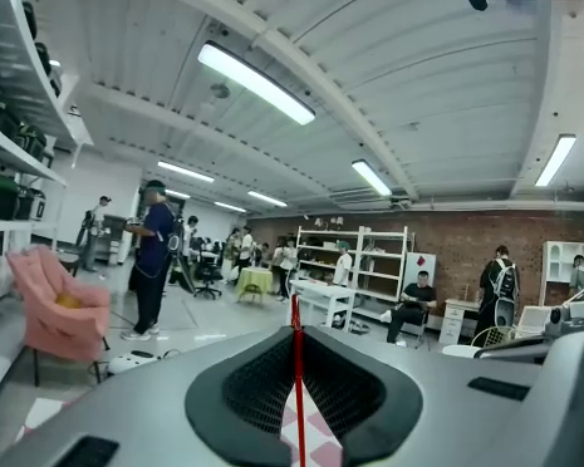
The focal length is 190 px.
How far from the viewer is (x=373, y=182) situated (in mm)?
2893

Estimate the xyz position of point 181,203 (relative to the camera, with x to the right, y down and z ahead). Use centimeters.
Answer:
(-328.7, -87.5, 516.7)

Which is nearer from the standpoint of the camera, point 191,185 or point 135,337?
point 135,337

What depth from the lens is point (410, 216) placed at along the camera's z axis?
3.79 m

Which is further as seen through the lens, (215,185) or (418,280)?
(215,185)

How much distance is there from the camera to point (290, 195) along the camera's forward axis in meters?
5.41

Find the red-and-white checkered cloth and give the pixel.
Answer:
[312, 438]

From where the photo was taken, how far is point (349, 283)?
4020mm

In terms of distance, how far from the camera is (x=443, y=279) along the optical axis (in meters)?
3.06

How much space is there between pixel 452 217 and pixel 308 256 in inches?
145.48

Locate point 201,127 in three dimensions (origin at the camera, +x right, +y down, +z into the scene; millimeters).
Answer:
(-1446, -1690, 2633)

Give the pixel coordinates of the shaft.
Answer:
(300, 412)

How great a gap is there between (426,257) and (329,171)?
2.49m

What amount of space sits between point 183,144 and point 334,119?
9.149 ft

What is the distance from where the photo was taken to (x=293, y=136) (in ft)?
8.95

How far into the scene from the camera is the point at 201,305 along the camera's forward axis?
9.917 ft

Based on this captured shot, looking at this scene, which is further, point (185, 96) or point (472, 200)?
point (472, 200)

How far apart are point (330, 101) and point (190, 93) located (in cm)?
180.8

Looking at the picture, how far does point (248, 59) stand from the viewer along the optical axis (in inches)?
57.00
